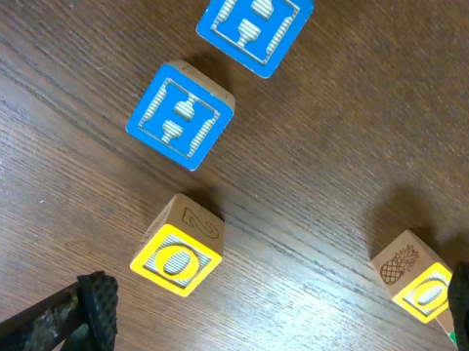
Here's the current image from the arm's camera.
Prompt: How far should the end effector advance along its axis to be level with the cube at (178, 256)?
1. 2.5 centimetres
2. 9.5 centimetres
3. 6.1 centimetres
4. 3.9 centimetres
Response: 4

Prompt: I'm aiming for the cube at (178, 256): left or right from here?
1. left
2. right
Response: 1

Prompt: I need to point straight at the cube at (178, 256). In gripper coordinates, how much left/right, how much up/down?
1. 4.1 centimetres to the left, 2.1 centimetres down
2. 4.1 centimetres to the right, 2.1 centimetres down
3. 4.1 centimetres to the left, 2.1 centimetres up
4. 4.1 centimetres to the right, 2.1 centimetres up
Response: 1

